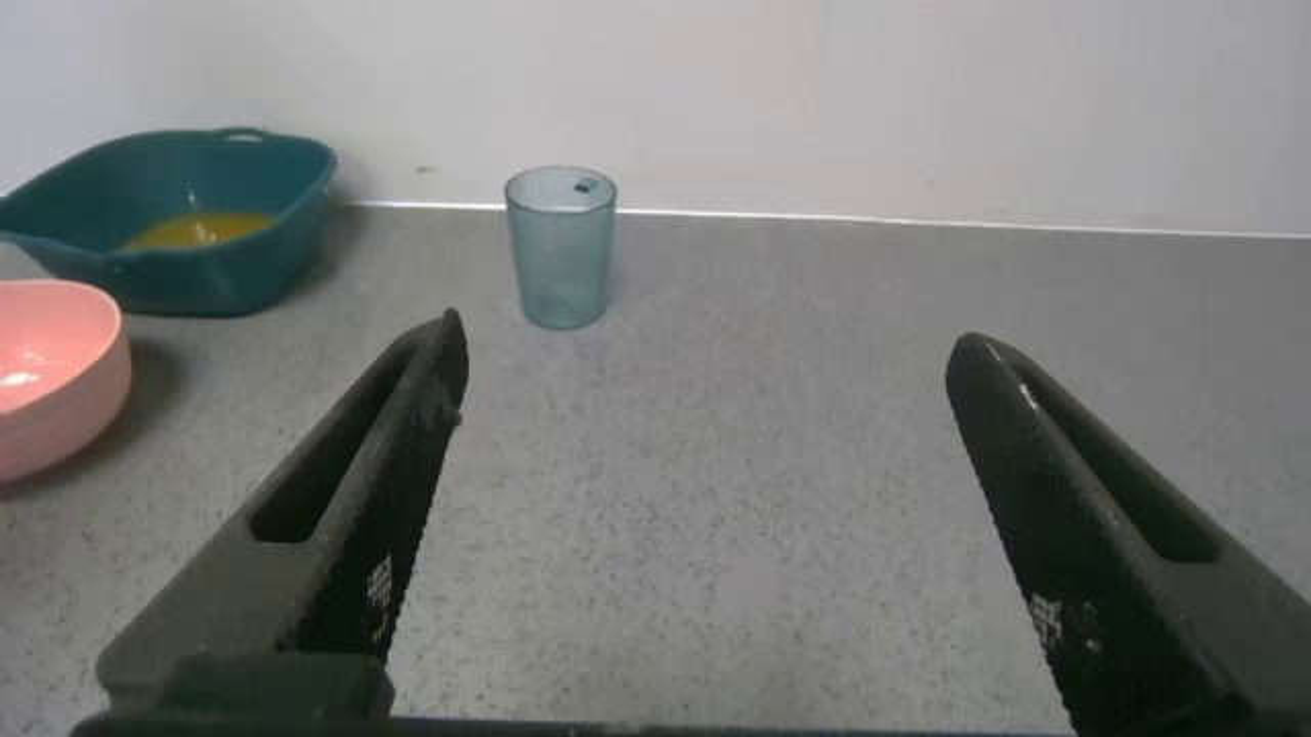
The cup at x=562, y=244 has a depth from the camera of 49cm.
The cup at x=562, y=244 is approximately 7cm in width.
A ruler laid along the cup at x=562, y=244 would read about 13cm.
